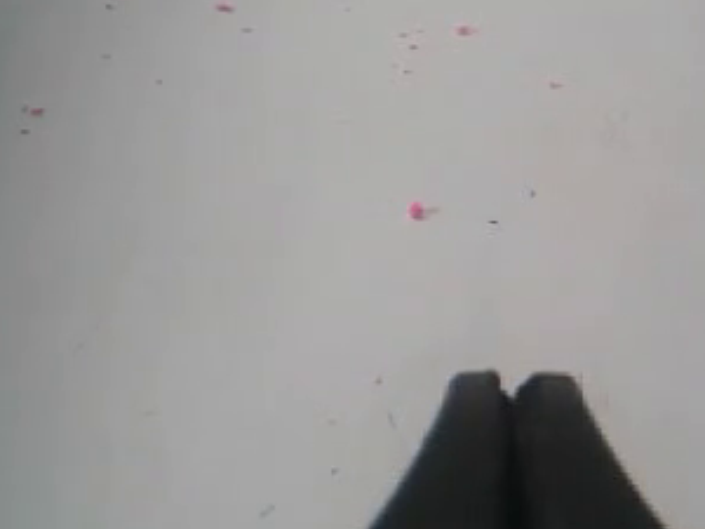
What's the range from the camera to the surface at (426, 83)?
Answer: Approx. 37 centimetres
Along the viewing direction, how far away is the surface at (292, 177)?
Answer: Approx. 34 centimetres
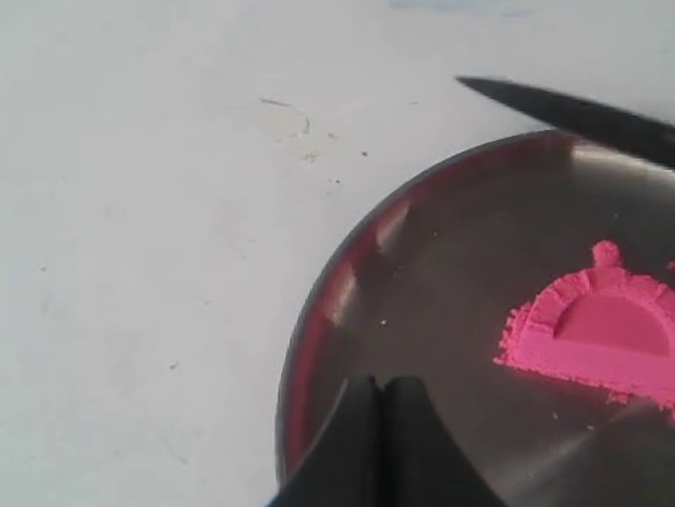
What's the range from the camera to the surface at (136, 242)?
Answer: Approx. 35 centimetres
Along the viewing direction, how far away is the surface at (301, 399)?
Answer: Approx. 29 centimetres
